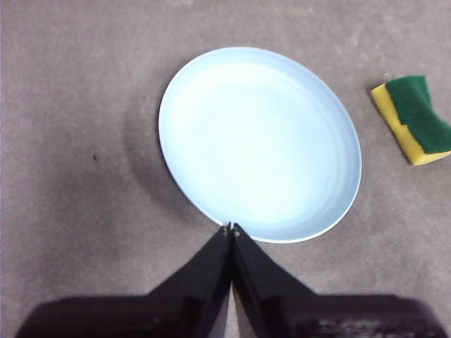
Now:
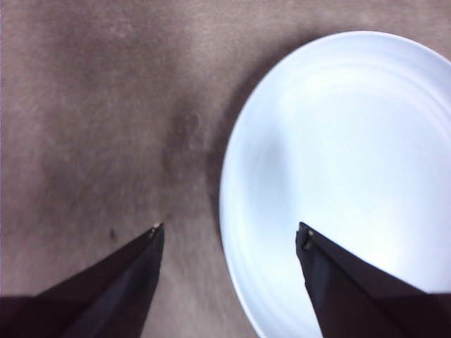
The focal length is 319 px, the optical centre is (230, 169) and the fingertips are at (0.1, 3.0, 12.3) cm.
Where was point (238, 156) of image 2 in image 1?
[172, 116]
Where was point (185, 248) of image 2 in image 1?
[141, 166]
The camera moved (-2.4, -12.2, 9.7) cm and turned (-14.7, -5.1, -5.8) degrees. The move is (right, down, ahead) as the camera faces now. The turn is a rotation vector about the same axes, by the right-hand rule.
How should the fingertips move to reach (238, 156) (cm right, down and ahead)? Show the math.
Same point in image 1: (172, 116)
Lens distortion: small
With the camera's turn undone = (172, 116) rotated by (14.7, 5.1, 5.8) degrees = (208, 23)
Parallax in y = 23 - 156 = -133 px
Pixels from centre = 23 - 169 = -146 px
Depth = (focal length * move down - pixels from centre * move ahead) / parallax = (319 * (-12.2) - (-146) * 9.7) / (-133) = (-3891.8 - (-1416.2)) / (-133) = -2475.6 / (-133) = 18.6 cm
Right of the camera = (x - centre x) * depth / focal length = (238 - 230) * 18.6 / 319 = 0.5 cm
Down from the camera = (y - centre y) * depth / focal length = (156 - 169) * 18.6 / 319 = -0.8 cm
Offset = (right, down, depth) - fingertips = (0.5, -0.8, 18.6) - (0.1, 3.0, 12.3) = (0.4, -3.8, 6.3) cm
Would closing now pinch that exact spot? no
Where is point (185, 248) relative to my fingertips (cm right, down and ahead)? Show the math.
Same point in image 1: (141, 166)
Lens distortion: small
With the camera's turn undone = (141, 166) rotated by (14.7, 5.1, 5.8) degrees = (173, 75)
Parallax in y = 75 - 248 = -173 px
Pixels from centre = 75 - 169 = -94 px
Depth = (focal length * move down - pixels from centre * move ahead) / parallax = (319 * (-12.2) - (-94) * 9.7) / (-173) = (-3891.8 - (-911.8)) / (-173) = -2980 / (-173) = 17.2 cm
Right of the camera = (x - centre x) * depth / focal length = (185 - 230) * 17.2 / 319 = -2.4 cm
Down from the camera = (y - centre y) * depth / focal length = (248 - 169) * 17.2 / 319 = 4.3 cm
Offset = (right, down, depth) - fingertips = (-2.4, 4.3, 17.2) - (0.1, 3.0, 12.3) = (-2.5, 1.3, 4.9) cm
Would closing now pinch that exact spot? no
